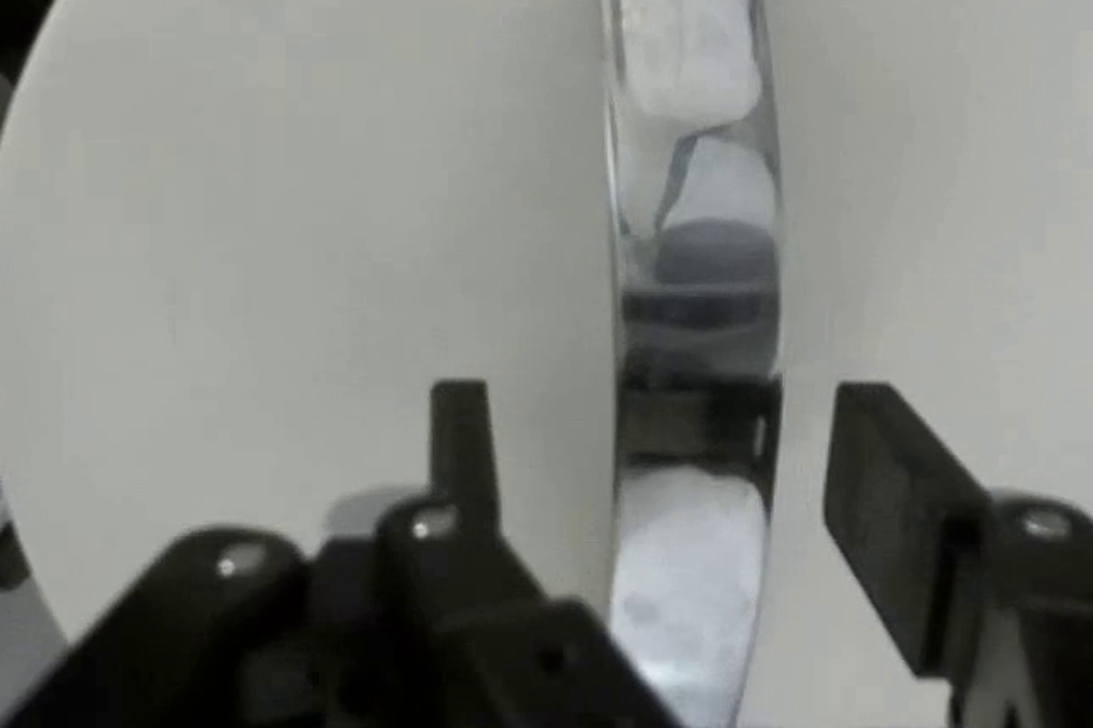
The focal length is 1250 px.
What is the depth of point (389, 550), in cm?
12.2
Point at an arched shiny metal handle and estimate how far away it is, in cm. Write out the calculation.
Position in the image: (696, 172)
Endpoints: (615, 264), (779, 261)
Size in pixels = sqrt((779 - 615)**2 + (264 - 261)**2) = 164 px
Physical size ~ 2.1 cm
Depth = focal length * physical size / size in pixels = 1250 * 2.1 / 164 = 16.0 cm
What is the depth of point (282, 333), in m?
0.180
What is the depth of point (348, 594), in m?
0.122
